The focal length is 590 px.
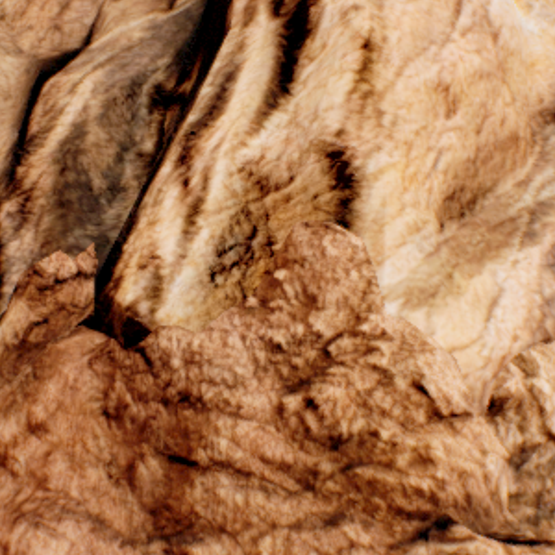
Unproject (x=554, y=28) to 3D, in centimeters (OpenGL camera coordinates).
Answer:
(251, 231, -559)

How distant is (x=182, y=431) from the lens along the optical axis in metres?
3.40

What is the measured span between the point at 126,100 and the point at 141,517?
3.52 m

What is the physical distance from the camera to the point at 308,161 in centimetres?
388

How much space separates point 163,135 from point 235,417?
9.55 feet

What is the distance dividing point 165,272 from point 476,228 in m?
2.16

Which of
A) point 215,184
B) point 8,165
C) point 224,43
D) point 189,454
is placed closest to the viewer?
point 189,454

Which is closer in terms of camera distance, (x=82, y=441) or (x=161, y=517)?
(x=161, y=517)

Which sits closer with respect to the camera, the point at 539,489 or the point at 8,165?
the point at 539,489

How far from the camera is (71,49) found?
5.90 metres

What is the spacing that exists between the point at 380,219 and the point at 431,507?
1644 mm

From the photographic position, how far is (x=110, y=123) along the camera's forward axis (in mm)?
5060

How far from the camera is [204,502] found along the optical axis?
3.16 metres

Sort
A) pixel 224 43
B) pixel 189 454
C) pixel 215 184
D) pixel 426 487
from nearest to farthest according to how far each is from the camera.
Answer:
pixel 426 487 < pixel 189 454 < pixel 215 184 < pixel 224 43

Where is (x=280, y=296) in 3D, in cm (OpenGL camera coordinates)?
(0, -11, -370)

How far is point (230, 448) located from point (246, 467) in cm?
14

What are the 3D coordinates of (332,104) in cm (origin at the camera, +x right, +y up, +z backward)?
(34, 113, -383)

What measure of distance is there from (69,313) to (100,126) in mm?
1673

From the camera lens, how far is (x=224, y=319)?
145 inches

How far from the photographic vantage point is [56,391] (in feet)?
12.0

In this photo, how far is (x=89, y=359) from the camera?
375cm

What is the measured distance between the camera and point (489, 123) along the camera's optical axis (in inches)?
172
